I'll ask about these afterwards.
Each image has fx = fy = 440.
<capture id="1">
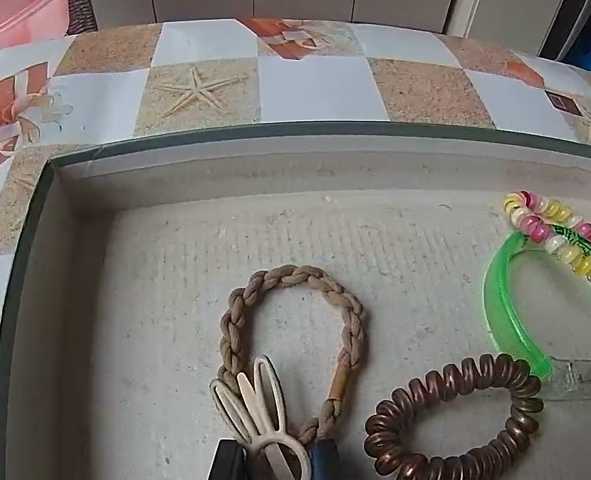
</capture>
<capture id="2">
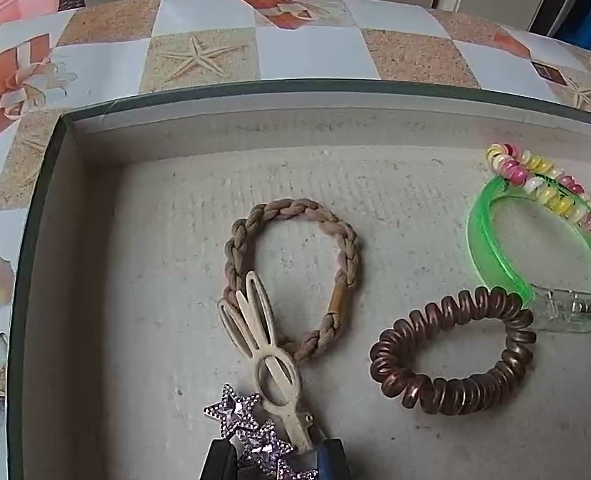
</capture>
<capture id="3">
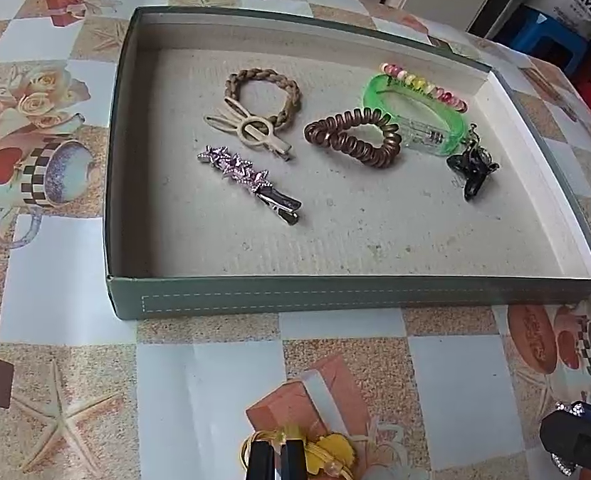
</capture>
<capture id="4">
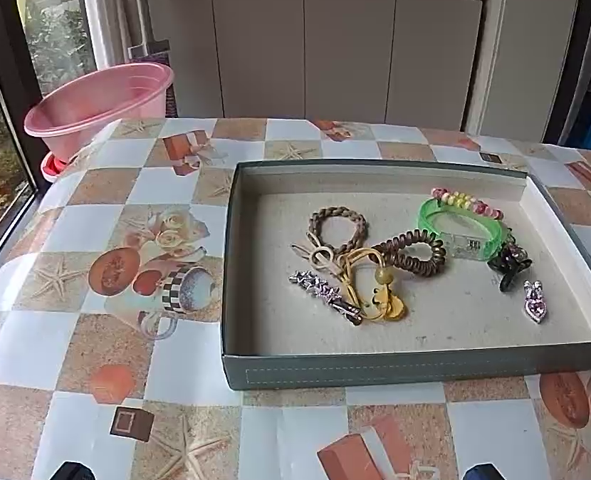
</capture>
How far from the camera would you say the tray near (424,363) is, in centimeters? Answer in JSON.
{"value_cm": 24.2}
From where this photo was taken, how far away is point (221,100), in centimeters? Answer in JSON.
{"value_cm": 152.3}
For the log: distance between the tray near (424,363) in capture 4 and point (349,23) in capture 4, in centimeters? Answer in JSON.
{"value_cm": 134.6}
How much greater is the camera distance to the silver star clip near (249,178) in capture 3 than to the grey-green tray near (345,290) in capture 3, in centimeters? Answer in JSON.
{"value_cm": 3.8}
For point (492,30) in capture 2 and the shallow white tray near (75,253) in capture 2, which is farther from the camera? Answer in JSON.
{"value": "point (492,30) in capture 2"}
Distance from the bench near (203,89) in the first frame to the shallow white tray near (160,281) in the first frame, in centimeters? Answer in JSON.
{"value_cm": 12.1}
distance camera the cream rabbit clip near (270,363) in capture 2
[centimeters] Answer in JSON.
{"value_cm": 13.0}
